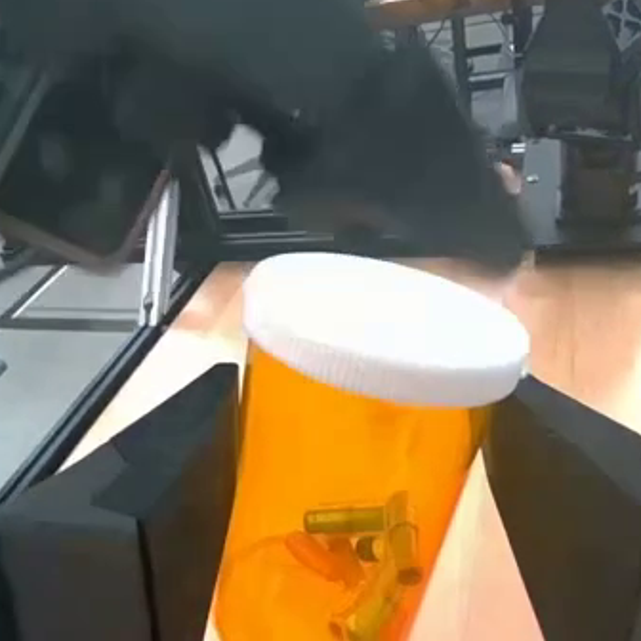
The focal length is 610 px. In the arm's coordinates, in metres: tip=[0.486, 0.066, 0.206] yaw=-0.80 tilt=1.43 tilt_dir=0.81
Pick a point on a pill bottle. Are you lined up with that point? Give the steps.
Pill bottle: at (365, 456)
Going straight down, the gripper lands at: (363, 400)
Offset right in the picture: about 0.000 m
Offset up in the picture: about -0.023 m
Picture right, in the arm's axes = (cos(yaw), sin(yaw)) = (cos(-0.80), sin(-0.80)) = (0.697, -0.717)
Picture up, in the arm's axes = (-sin(yaw), cos(yaw)) = (0.717, 0.697)
Move = offset right * picture right + offset up * picture up = 0.000 * (0.697, -0.717) + (-0.023) * (0.717, 0.697) = (-0.016, -0.016) m
Goal = tip + move = (0.486, 0.066) + (-0.016, -0.016) = (0.470, 0.050) m
Distance to move = sqrt((-0.016)^2 + (-0.016)^2) = 0.023 m
Lined up (within 0.02 m)? 0.023 >= 0.02, so no
